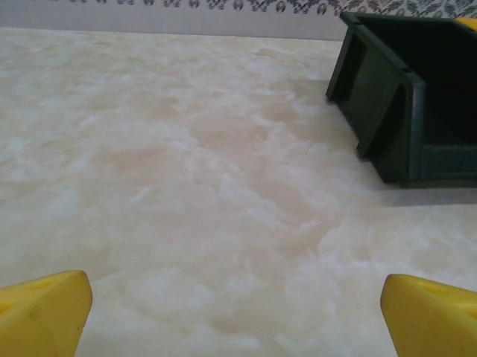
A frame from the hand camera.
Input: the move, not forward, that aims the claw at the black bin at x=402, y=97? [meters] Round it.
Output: Right by 0.11 metres / up by 0.04 metres
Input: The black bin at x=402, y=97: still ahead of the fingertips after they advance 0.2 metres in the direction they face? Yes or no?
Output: No
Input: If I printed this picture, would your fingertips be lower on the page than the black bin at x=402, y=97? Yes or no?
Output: Yes
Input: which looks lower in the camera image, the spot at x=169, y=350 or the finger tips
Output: The spot at x=169, y=350
